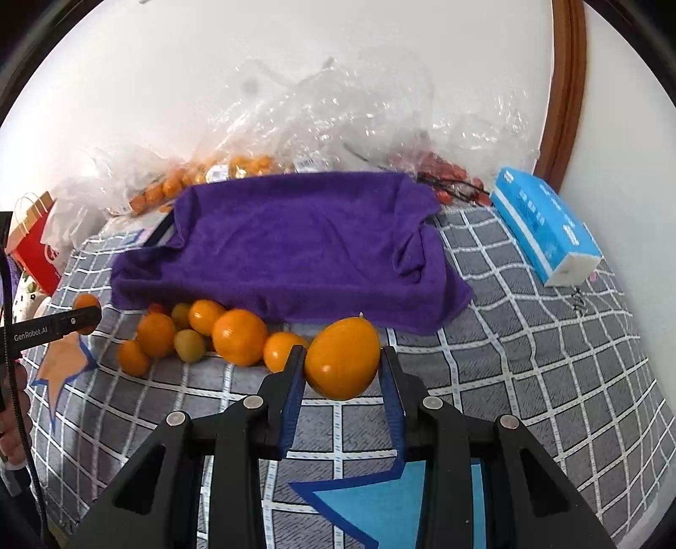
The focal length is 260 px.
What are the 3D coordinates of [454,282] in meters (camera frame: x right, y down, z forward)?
(0.098, -0.004, 0.213)

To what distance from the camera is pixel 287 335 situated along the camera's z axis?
6.93 inches

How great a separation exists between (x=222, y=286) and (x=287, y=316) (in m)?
0.059

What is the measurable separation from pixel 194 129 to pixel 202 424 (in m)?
0.548

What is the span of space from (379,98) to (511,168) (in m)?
0.194

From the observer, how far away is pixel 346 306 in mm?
193

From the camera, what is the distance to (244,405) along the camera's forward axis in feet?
0.232

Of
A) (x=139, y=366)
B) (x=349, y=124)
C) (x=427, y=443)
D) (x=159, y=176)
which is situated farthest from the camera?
(x=159, y=176)

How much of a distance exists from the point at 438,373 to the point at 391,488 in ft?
0.283

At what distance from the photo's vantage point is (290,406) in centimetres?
7.6

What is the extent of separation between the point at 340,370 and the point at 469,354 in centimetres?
12.5

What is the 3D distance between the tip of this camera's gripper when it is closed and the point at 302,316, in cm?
8.2

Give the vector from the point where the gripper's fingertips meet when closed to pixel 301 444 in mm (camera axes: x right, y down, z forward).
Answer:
(-28, 66, 17)

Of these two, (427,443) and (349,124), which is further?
(349,124)

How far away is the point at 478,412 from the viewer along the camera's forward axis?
0.147 metres

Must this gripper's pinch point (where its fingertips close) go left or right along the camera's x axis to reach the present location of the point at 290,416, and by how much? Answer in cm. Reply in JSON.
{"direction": "left", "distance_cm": 1.8}

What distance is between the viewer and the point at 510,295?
8.15 inches

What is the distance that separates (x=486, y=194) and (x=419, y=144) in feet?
0.426

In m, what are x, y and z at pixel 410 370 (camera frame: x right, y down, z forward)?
(0.048, 0.059, 0.173)

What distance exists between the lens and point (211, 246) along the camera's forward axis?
27.9 centimetres

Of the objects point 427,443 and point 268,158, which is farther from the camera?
point 268,158

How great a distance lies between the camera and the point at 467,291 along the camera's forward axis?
0.688 feet

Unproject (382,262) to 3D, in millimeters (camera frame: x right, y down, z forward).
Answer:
(39, -24, 247)

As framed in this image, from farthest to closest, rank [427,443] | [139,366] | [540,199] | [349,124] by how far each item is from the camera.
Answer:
[349,124]
[540,199]
[139,366]
[427,443]

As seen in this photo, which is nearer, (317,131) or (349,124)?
(349,124)

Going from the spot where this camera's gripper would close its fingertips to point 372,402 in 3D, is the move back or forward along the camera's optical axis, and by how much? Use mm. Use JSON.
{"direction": "forward", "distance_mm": 34}

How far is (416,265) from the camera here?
0.219 metres
